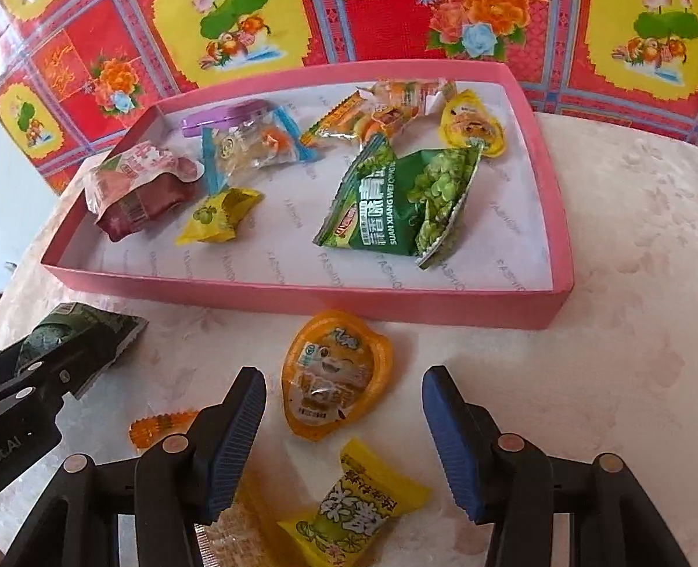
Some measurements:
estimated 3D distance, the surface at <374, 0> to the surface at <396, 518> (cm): 26.2
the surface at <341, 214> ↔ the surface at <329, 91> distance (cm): 12.9
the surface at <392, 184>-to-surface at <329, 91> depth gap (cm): 8.9
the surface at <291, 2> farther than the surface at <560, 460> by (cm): 10.5
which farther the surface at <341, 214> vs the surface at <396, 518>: surface at <341, 214>
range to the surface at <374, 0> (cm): 16.8
